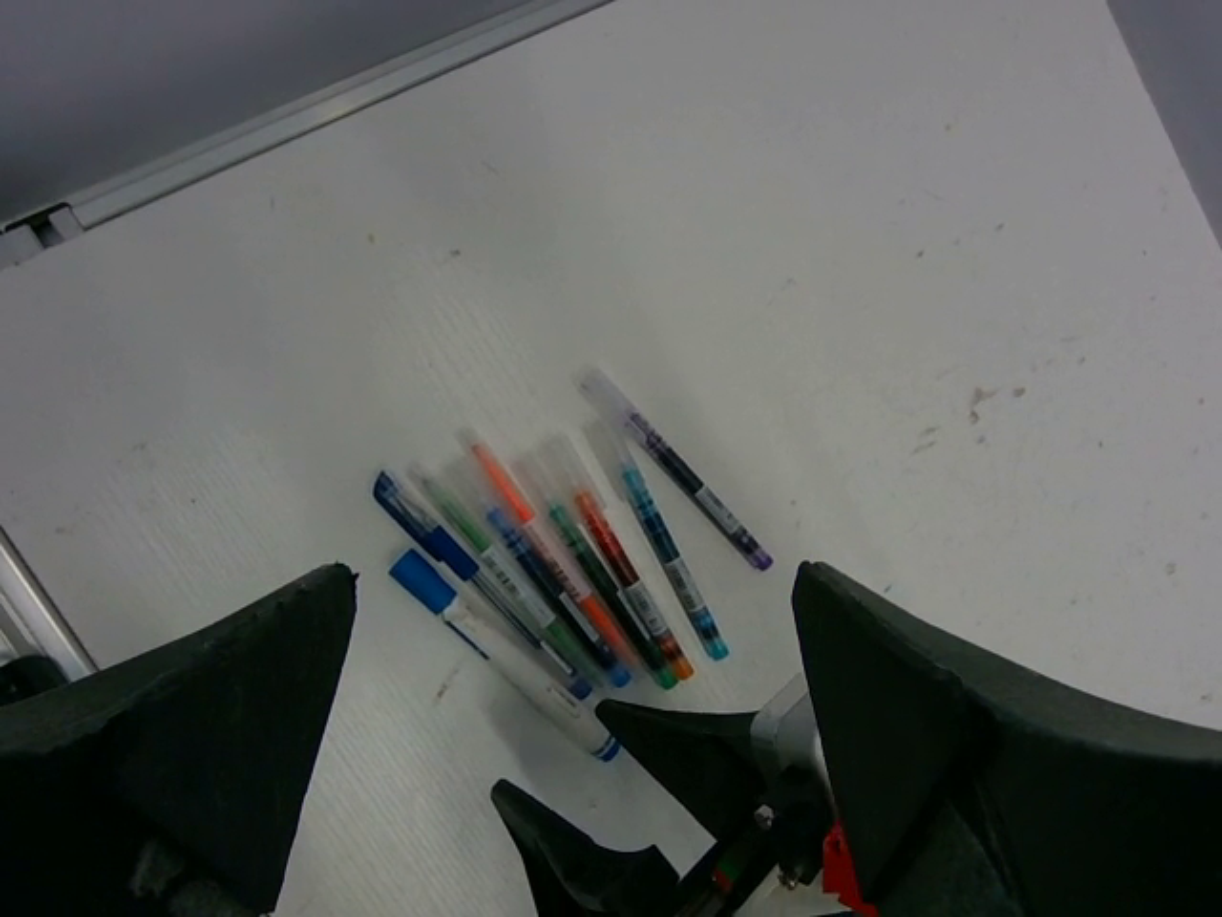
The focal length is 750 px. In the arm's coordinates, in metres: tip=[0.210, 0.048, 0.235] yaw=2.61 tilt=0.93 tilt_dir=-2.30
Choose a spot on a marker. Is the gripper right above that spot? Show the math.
Marker: pixel (596, 386)
Spot straight below the gripper: (486, 541)
Error right in the image ≈ 0.056 m
Error up in the image ≈ 0.080 m
Image right, in the arm's axes = (cos(yaw), sin(yaw)) = (cos(2.61), sin(2.61)) = (-0.862, 0.507)
Image up, in the arm's axes = (-sin(yaw), cos(yaw)) = (-0.507, -0.862)
Move = error right * image right + error up * image up = 0.056 * (-0.862, 0.507) + 0.080 * (-0.507, -0.862) = (-0.089, -0.041) m
Target = tip + move = (0.210, 0.048) + (-0.089, -0.041) = (0.121, 0.007) m
Length of the move = sqrt((-0.089)^2 + (-0.041)^2) = 0.098 m
Lined up (within 0.02 m)? 0.098 >= 0.02, so no
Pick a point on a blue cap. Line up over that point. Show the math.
Blue cap: pixel (413, 572)
Spot straight below the gripper: (486, 541)
Error right in the image ≈ -0.034 m
Error up in the image ≈ -0.014 m
Image right, in the arm's axes = (cos(yaw), sin(yaw)) = (cos(2.61), sin(2.61)) = (-0.862, 0.507)
Image up, in the arm's axes = (-sin(yaw), cos(yaw)) = (-0.507, -0.862)
Move = error right * image right + error up * image up = -0.034 * (-0.862, 0.507) + (-0.014) * (-0.507, -0.862) = (0.036, -0.005) m
Target = tip + move = (0.210, 0.048) + (0.036, -0.005) = (0.246, 0.043) m
Length of the move = sqrt(0.036^2 + (-0.005)^2) = 0.036 m
Lined up before the move (within 0.02 m)? 0.036 >= 0.02, so no
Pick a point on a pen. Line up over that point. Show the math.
Pen: pixel (625, 472)
Spot straight below the gripper: (486, 541)
Error right in the image ≈ 0.071 m
Error up in the image ≈ 0.035 m
Image right, in the arm's axes = (cos(yaw), sin(yaw)) = (cos(2.61), sin(2.61)) = (-0.862, 0.507)
Image up, in the arm's axes = (-sin(yaw), cos(yaw)) = (-0.507, -0.862)
Move = error right * image right + error up * image up = 0.071 * (-0.862, 0.507) + 0.035 * (-0.507, -0.862) = (-0.079, 0.006) m
Target = tip + move = (0.210, 0.048) + (-0.079, 0.006) = (0.131, 0.054) m
Length of the move = sqrt((-0.079)^2 + 0.006^2) = 0.079 m
Lined up before the move (within 0.02 m)? 0.079 >= 0.02, so no
